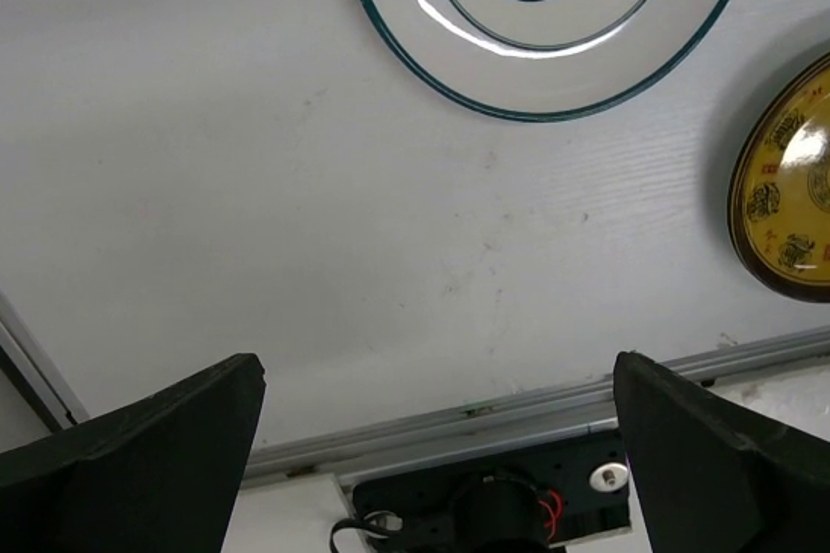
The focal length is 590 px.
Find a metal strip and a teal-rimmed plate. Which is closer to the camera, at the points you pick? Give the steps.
Metal strip: pixel (535, 417), depth ≈ 40.6 cm
Teal-rimmed plate: pixel (524, 23), depth ≈ 27.4 cm
Compare the depths: 27.4 < 40.6
Answer: teal-rimmed plate
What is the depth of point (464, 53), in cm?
27.5
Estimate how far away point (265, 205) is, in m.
0.314
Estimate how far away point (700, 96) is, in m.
0.302
